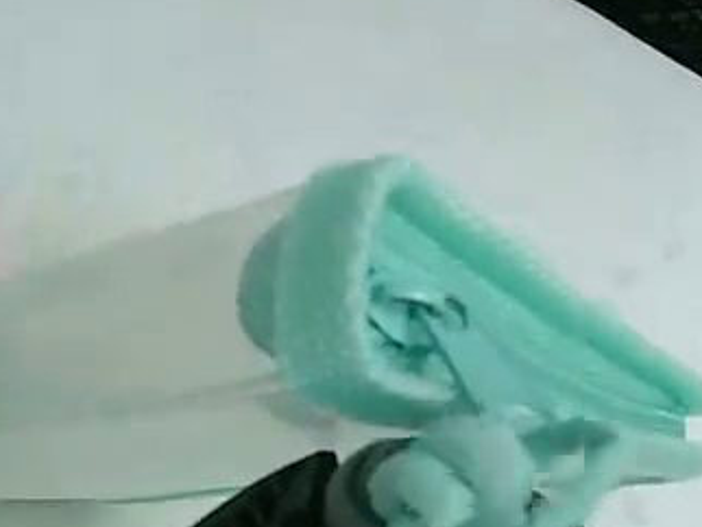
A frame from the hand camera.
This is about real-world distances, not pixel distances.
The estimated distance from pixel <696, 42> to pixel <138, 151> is 455 millimetres.
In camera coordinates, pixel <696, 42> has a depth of 674 millimetres.
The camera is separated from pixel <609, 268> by 398 millimetres.
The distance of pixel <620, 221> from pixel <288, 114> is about 146 millimetres.
